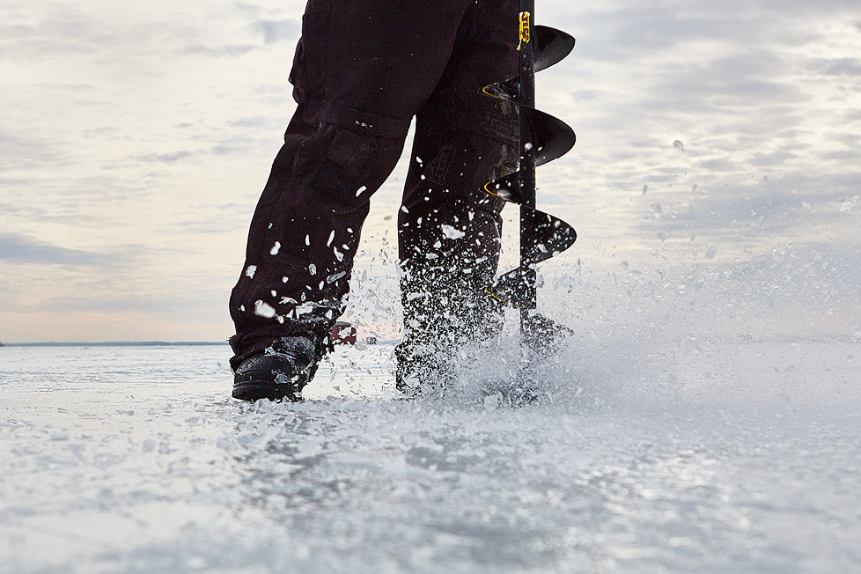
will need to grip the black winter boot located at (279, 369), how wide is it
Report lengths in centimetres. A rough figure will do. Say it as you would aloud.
eleven centimetres
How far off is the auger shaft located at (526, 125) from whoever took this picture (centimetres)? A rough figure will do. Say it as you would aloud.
two hundred forty-six centimetres
